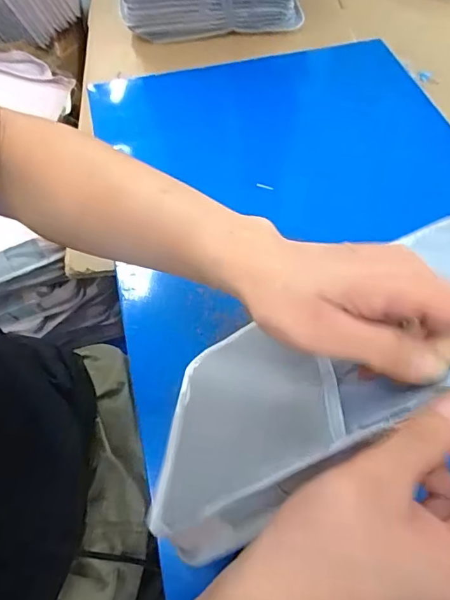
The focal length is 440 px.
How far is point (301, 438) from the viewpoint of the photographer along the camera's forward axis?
266mm

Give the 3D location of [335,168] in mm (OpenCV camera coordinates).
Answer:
(217, -254, 851)

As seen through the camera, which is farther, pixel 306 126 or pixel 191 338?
pixel 306 126

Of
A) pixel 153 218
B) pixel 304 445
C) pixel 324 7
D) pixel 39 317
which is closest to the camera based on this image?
pixel 304 445

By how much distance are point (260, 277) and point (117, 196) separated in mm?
124

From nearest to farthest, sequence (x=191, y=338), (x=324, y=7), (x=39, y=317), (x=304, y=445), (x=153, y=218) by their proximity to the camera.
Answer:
1. (x=304, y=445)
2. (x=153, y=218)
3. (x=191, y=338)
4. (x=39, y=317)
5. (x=324, y=7)

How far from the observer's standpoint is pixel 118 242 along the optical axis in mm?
327

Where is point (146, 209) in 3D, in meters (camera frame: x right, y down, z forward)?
(-0.051, -0.059, 0.300)

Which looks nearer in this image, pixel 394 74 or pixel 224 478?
pixel 224 478

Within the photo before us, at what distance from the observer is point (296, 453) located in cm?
26.0

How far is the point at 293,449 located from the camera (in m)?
0.263

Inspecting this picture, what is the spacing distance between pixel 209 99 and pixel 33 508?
765 mm

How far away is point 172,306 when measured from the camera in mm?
548

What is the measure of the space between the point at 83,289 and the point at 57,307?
0.161 ft

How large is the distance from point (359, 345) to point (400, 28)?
3.171 feet

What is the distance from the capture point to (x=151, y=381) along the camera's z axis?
51.0 cm

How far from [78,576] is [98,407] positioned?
0.162 meters

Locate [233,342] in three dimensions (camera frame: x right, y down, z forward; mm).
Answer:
(10, 46, 458)

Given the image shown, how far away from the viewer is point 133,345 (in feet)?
1.740

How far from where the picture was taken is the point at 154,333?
1.753ft

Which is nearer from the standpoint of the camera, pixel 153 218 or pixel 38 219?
pixel 153 218

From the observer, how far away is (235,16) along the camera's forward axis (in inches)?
33.12

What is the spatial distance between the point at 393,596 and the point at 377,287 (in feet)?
0.455
